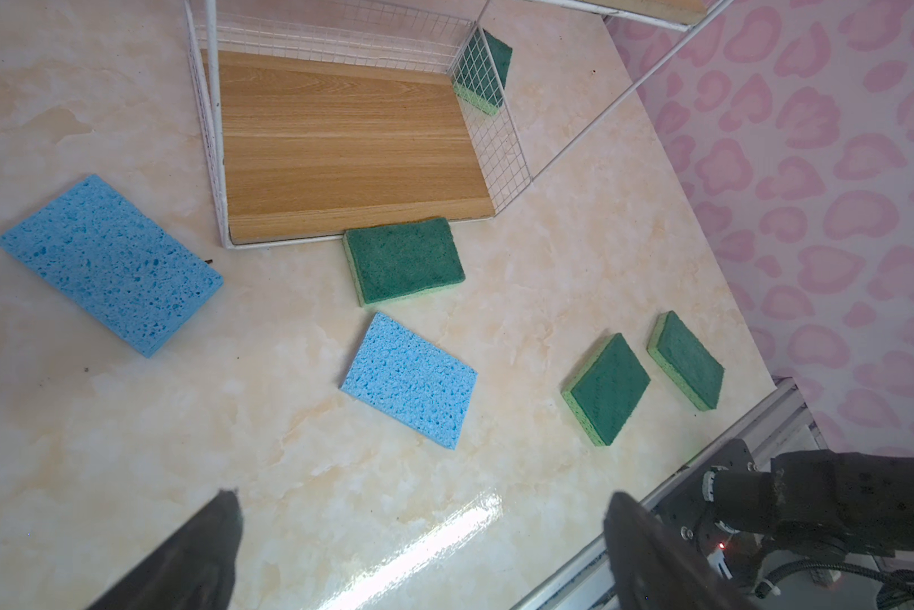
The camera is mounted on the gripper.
Q: open gripper how much for the blue sponges, in inches?
A: 2.9
Q: Can u tell how long the blue sponges is
I need it in inches.
A: 4.7
Q: how far away is the blue sponges from the camera in this shot
I need it in inches.
A: 13.8
